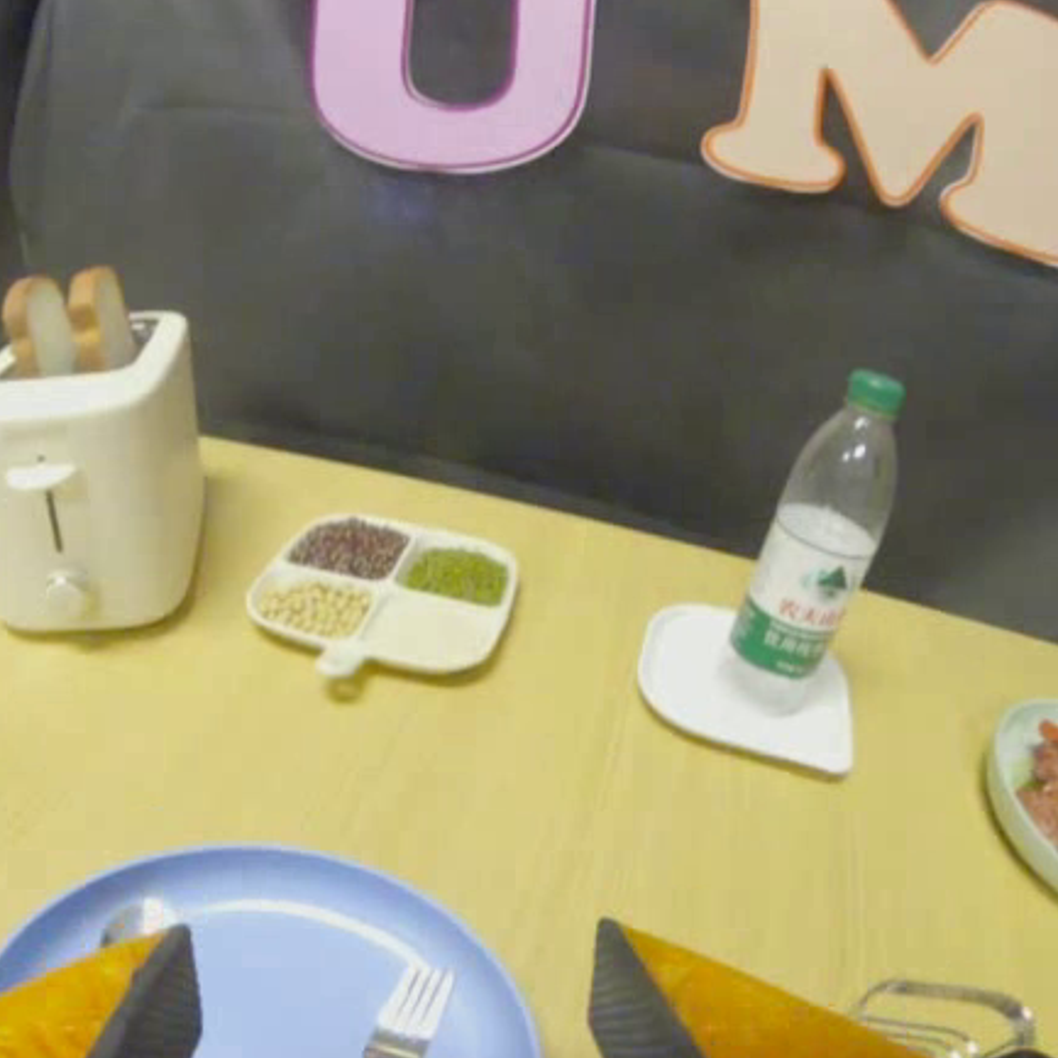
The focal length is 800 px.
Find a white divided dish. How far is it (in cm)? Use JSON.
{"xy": [426, 636], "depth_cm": 48.6}
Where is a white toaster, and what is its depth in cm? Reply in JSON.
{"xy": [76, 445], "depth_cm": 40.1}
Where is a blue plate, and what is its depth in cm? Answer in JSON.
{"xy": [306, 922], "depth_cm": 30.4}
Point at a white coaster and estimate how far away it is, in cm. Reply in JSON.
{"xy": [685, 678], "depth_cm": 48.1}
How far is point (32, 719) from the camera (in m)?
0.41
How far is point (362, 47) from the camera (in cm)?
54.0
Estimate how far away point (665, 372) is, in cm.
63.1
